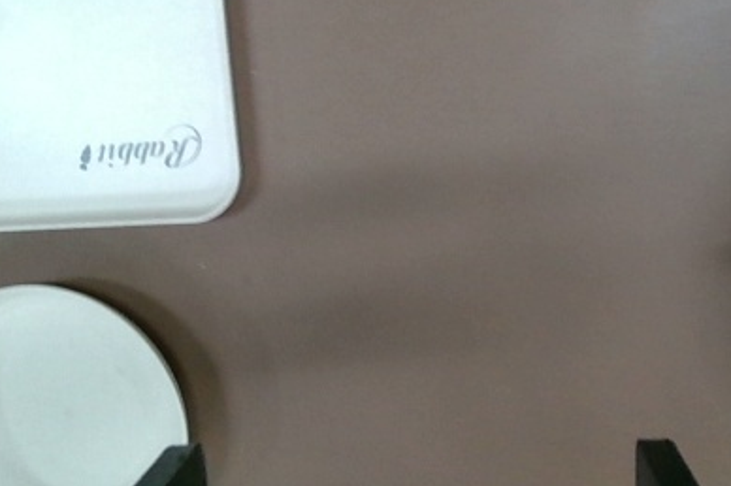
Lining my fingers up with the tray at [40, 57] takes a sideways move of 263 mm to the left.
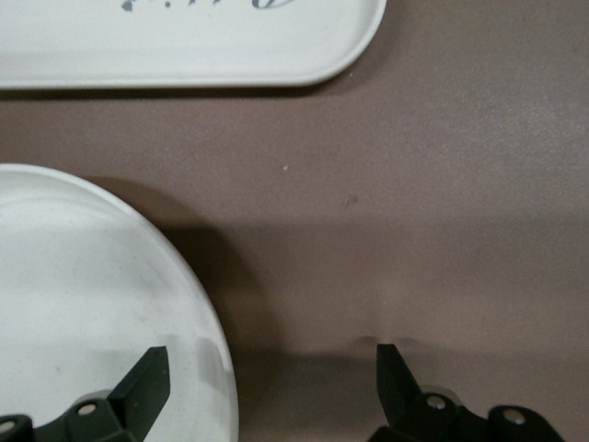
Lining my fingers up with the plate at [92, 305] takes a sideways move of 87 mm to the left.
